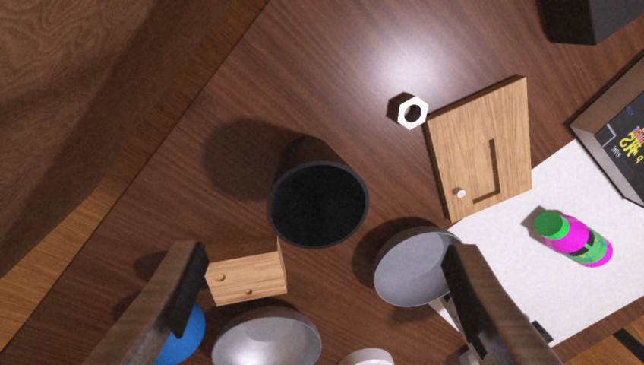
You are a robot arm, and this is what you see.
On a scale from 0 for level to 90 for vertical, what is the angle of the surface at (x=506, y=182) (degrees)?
0
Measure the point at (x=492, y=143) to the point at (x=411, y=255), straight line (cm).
15.3
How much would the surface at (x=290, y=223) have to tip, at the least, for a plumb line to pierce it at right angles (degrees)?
82
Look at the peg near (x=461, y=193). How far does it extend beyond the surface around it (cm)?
0.6
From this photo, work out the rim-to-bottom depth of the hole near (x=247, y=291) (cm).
0.4
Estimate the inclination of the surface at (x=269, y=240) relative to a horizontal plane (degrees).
90
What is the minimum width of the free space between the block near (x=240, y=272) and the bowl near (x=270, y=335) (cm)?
2.0
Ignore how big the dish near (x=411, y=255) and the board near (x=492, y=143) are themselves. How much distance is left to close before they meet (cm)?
1.2
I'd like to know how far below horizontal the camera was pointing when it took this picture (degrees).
61
